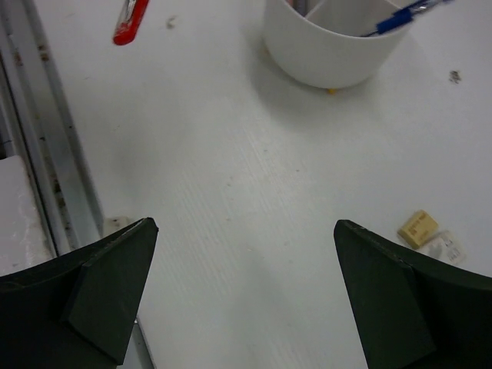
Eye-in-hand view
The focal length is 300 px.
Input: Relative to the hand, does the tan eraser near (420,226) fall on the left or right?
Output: right
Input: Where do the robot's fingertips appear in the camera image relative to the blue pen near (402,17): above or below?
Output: Below.
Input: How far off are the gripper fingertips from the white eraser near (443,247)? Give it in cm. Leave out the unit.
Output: 23.6
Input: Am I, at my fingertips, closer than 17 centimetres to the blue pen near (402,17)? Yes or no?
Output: No.
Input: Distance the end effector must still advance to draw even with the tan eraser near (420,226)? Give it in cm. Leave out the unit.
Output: 7.9
